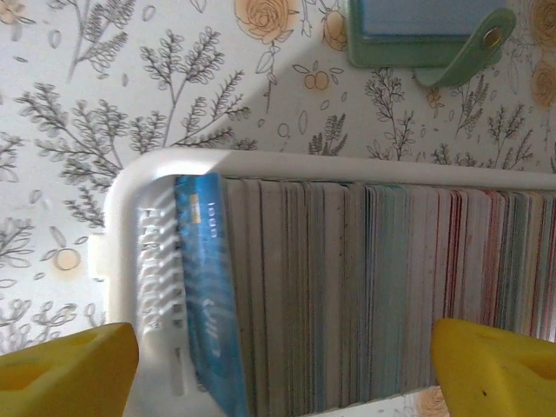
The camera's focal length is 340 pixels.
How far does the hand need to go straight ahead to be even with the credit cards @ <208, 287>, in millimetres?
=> Estimated 23 mm.
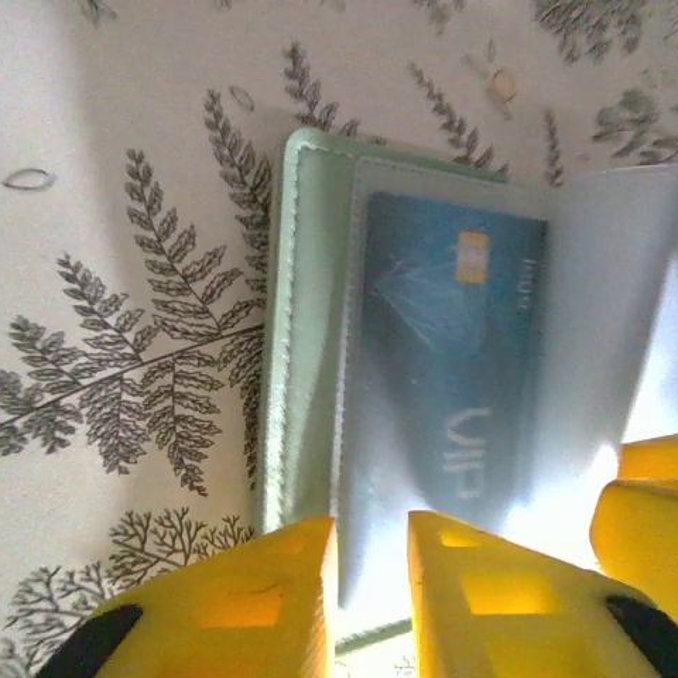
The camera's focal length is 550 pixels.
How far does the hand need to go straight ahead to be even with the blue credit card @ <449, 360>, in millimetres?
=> Estimated 43 mm.
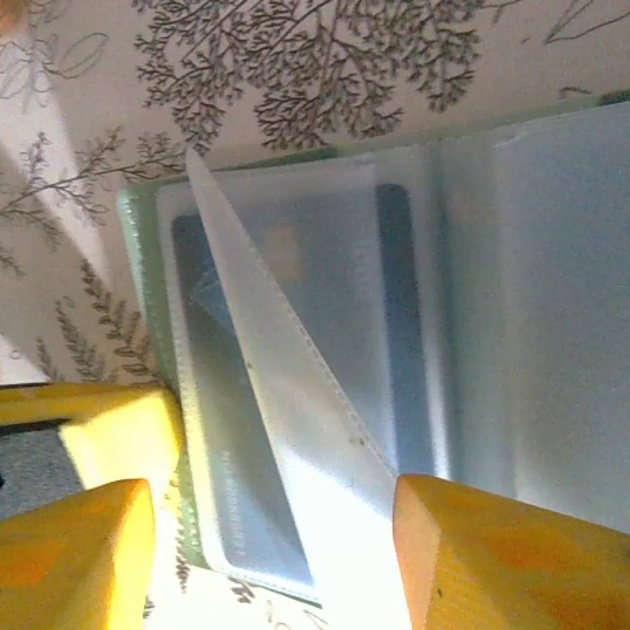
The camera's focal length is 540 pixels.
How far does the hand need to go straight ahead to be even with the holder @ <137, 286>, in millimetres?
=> Estimated 65 mm.
